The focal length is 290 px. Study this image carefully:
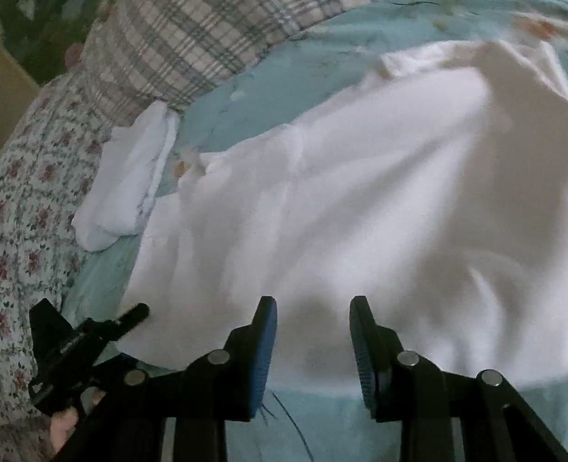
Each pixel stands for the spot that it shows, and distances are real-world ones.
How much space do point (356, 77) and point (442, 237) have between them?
0.798ft

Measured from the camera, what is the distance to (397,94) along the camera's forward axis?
208 millimetres

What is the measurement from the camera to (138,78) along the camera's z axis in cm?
52.0

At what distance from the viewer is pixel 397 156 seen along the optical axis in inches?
7.14

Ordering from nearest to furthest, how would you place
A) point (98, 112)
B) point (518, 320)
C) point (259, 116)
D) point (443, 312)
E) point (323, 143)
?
1. point (518, 320)
2. point (443, 312)
3. point (323, 143)
4. point (259, 116)
5. point (98, 112)

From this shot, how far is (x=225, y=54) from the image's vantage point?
46.1 centimetres

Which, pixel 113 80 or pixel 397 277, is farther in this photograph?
pixel 113 80

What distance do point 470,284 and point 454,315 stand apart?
1.8cm

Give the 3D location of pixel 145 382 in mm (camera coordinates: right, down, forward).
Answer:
(-42, 44, 68)

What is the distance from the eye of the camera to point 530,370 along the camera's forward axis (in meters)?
0.075

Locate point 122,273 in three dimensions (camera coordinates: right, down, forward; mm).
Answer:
(-303, 79, 466)

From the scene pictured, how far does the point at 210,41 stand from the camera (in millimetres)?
435

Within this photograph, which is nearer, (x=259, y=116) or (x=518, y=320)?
(x=518, y=320)

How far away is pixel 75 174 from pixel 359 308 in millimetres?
798

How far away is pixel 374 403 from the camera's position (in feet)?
0.220

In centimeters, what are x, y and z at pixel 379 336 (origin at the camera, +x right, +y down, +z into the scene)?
(3.2, 3.6, 8.8)

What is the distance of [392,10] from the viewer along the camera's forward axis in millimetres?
282

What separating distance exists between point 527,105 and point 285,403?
26.0cm

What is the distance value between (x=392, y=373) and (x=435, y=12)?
39.3cm

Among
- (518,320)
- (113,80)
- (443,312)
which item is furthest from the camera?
(113,80)

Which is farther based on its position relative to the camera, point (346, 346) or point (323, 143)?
point (323, 143)

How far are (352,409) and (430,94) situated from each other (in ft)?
0.766

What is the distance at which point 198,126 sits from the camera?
20.42 inches
